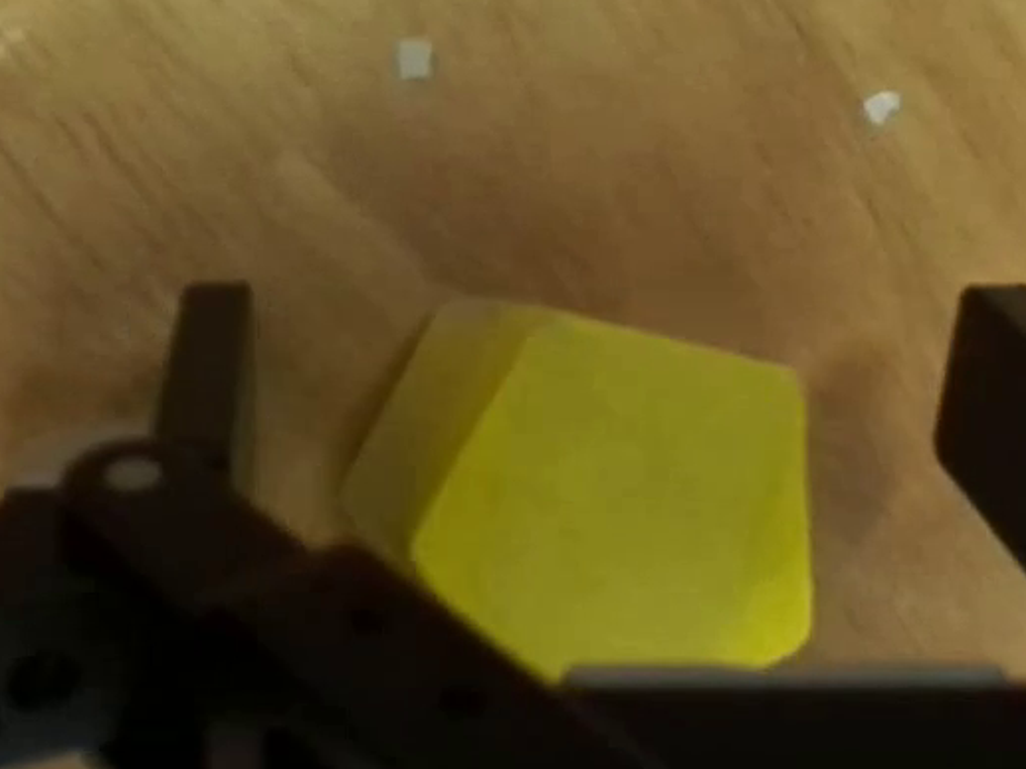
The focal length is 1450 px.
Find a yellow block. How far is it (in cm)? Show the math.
Pixel: (577, 482)
Endpoints: (363, 449), (806, 555)
Apparent size = √((806 - 363)² + (555 - 449)²) = 456 px
Real size ≈ 5.8 cm
Depth = focal length · real size / apparent size = 1450 · 5.8 / 456 = 18.4 cm
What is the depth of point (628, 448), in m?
0.178
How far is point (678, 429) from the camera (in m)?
0.179
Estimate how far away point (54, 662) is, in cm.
11.5
